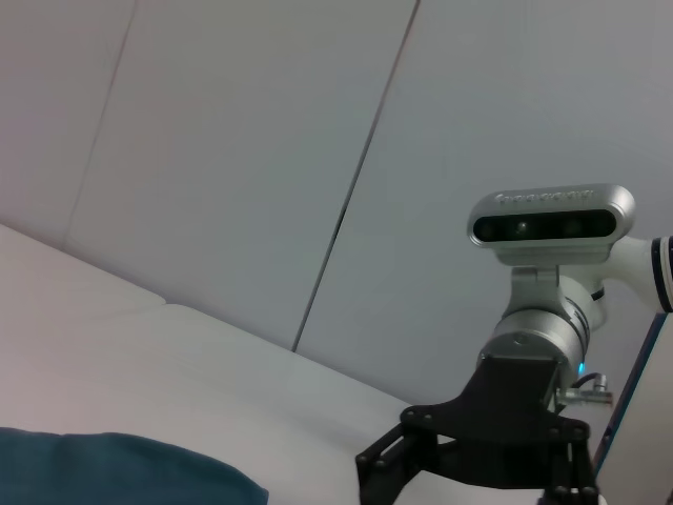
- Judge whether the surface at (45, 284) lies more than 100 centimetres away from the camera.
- No.
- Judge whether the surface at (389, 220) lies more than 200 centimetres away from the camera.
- No.
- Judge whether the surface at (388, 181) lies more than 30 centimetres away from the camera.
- Yes.
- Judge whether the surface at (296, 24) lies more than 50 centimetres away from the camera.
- Yes.
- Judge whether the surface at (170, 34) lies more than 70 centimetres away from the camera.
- Yes.
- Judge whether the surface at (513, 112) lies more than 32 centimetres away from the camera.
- Yes.
